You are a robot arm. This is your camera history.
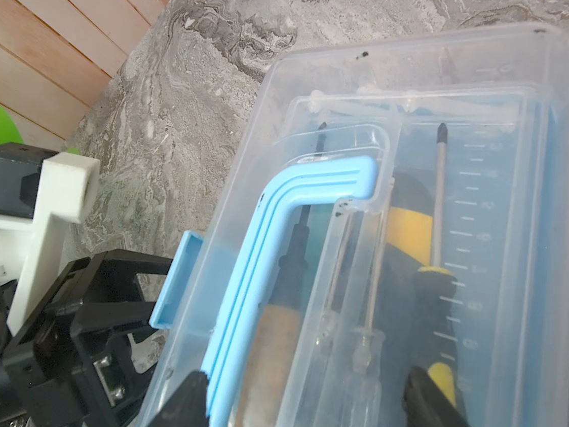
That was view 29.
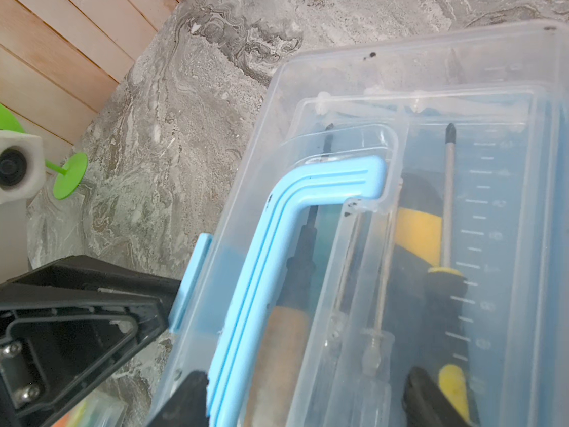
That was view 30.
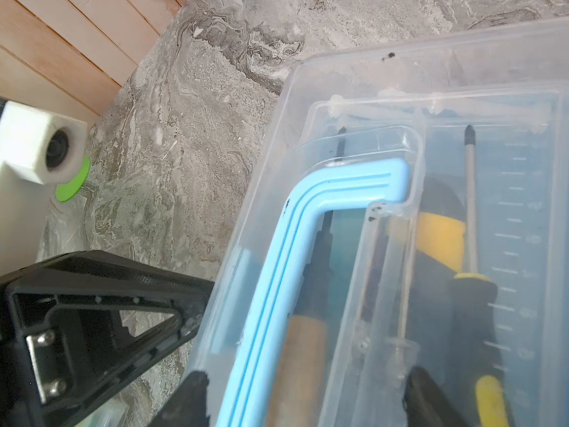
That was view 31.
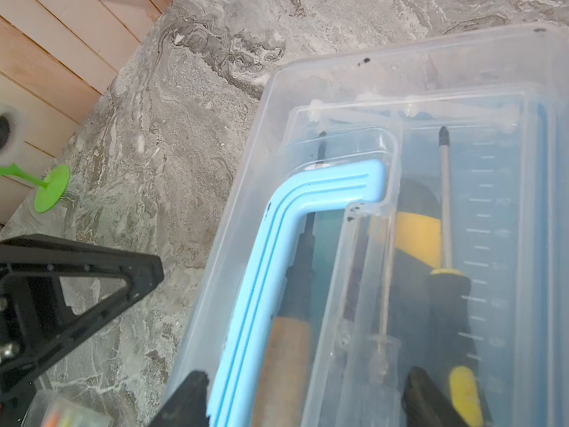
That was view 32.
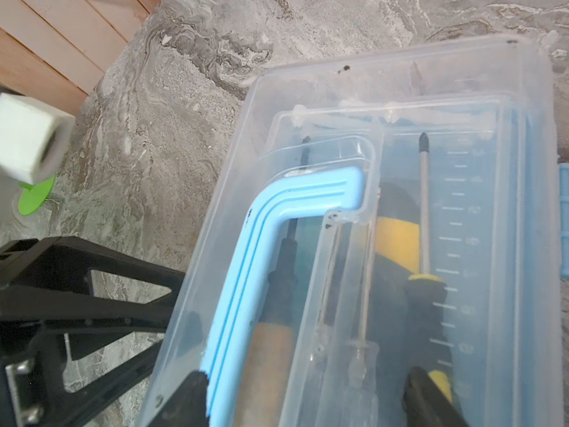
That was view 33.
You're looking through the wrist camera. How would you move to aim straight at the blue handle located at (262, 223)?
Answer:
left: 1.7 centimetres and up: 0.9 centimetres
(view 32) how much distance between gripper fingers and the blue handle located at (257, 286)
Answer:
about 4.8 centimetres
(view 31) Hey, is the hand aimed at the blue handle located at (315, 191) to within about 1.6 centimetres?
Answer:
nope
